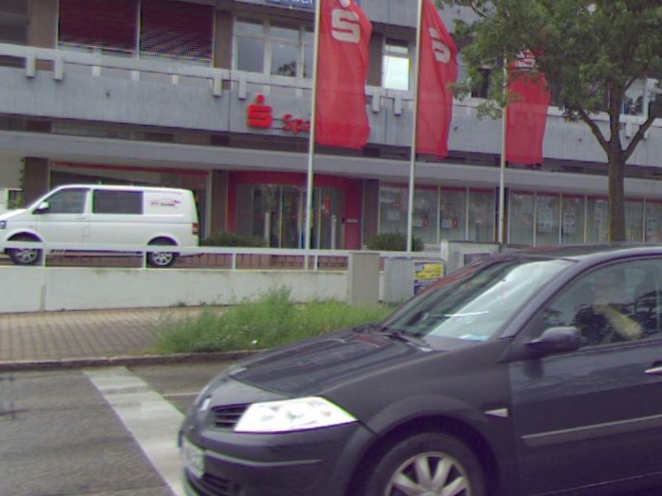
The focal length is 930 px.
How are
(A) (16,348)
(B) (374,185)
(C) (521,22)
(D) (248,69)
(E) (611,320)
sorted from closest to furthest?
(E) (611,320)
(A) (16,348)
(C) (521,22)
(D) (248,69)
(B) (374,185)

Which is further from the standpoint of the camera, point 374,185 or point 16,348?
point 374,185

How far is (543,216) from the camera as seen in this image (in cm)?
3412

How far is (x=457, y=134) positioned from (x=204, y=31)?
8658 mm

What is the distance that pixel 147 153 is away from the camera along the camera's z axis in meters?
29.7

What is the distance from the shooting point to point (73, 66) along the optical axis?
91.9 feet

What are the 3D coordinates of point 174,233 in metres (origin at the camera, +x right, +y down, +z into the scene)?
(-3.73, -0.37, 24.37)

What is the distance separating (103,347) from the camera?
13279 millimetres

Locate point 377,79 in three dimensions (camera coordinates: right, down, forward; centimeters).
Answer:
(159, -529, 3056)

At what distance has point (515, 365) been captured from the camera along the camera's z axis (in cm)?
425

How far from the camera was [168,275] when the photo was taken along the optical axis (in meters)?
20.0

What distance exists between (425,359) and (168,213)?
20.6 meters

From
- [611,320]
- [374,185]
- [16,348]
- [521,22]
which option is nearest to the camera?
[611,320]

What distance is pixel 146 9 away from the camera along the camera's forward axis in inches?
1167

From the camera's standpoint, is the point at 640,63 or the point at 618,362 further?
the point at 640,63

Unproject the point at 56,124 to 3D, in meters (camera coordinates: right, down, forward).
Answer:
(-7.56, -3.40, 28.64)

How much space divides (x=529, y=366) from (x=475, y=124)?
91.8 ft

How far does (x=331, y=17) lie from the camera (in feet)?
70.3

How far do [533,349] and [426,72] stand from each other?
18.2 metres

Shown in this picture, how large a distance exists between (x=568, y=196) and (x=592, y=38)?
1939 centimetres

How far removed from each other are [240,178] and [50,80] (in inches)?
298

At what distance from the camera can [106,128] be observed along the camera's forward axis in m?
29.1

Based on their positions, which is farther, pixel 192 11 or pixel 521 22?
pixel 192 11
